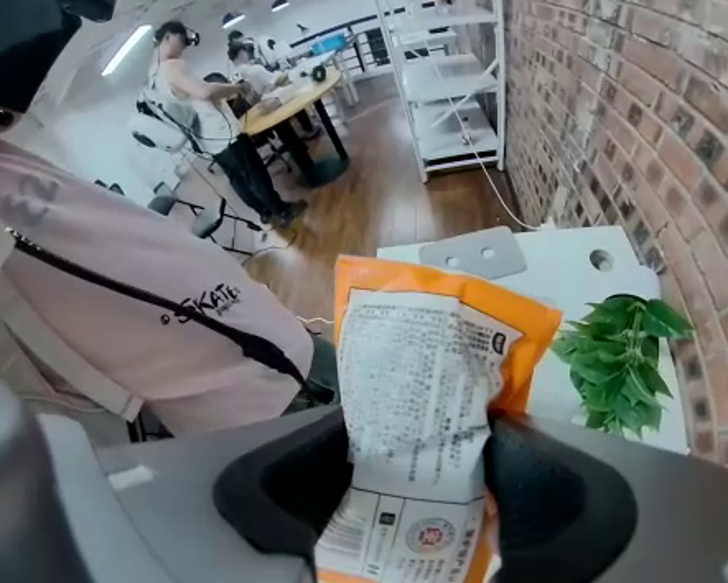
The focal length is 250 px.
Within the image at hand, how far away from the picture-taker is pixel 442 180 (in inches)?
68.45

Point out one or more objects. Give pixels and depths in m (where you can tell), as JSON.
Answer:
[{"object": "white table", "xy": [570, 270], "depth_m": 0.392}, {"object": "orange tissue pack", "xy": [425, 368]}, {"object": "green plant", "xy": [620, 354], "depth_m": 0.226}]

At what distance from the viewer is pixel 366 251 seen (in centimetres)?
167.7

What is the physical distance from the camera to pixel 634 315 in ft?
0.80

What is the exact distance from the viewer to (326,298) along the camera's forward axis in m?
1.62

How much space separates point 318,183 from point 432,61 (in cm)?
149.7

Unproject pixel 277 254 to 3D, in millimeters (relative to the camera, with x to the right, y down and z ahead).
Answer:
(-712, -298, 2057)

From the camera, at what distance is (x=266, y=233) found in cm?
228.0

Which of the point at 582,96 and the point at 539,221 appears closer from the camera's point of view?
the point at 582,96

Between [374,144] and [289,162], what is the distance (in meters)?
1.10

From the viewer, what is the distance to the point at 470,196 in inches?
61.23

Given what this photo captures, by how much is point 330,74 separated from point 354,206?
1179 millimetres

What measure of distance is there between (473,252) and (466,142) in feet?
5.11

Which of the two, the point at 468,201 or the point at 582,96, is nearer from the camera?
the point at 582,96

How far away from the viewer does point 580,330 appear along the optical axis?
300 mm

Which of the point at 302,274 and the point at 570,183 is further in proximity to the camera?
the point at 302,274

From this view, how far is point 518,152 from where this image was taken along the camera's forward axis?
1.12 m

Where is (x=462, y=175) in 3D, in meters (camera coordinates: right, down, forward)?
(0.712, -0.900, 1.685)
